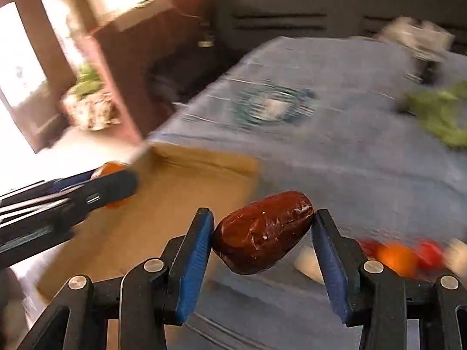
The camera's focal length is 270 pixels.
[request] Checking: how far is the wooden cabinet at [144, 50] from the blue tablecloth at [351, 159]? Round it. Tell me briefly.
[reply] About 59 in.
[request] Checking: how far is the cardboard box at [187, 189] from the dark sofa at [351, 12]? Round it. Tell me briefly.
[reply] About 47 in.
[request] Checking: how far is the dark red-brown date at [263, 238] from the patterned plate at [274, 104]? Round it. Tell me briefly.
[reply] About 15 in.
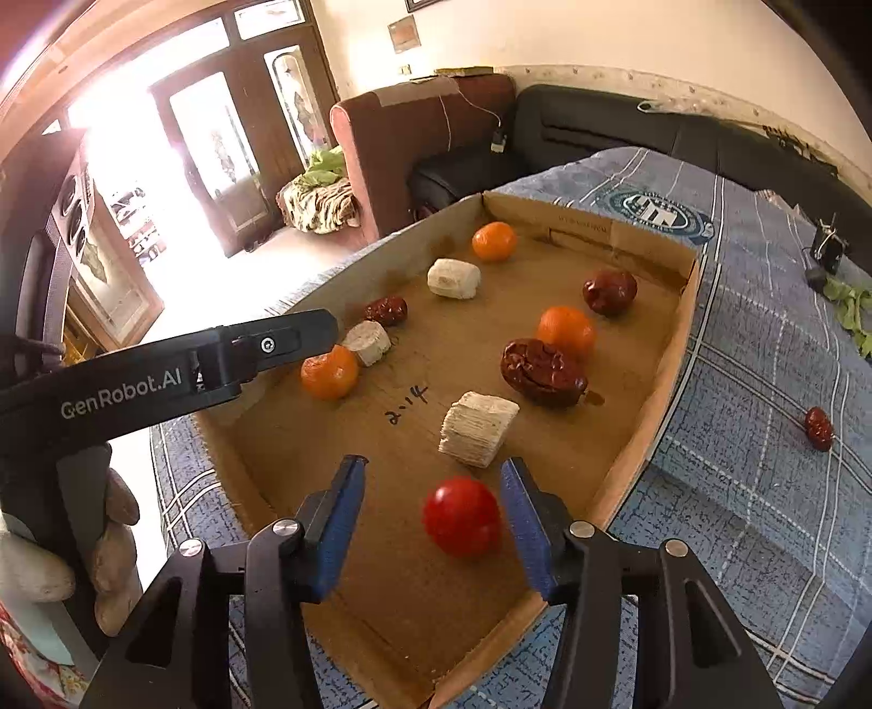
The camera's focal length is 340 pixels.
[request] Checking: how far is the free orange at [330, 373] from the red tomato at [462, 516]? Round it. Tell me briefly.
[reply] About 4 in.
